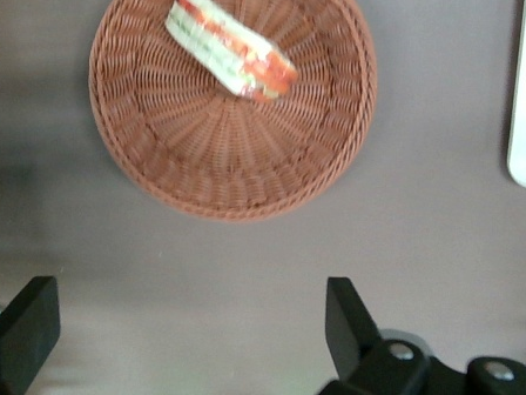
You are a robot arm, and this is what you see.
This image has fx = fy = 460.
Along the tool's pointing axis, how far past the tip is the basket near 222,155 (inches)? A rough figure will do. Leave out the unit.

15

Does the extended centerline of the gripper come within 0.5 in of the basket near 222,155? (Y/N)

N

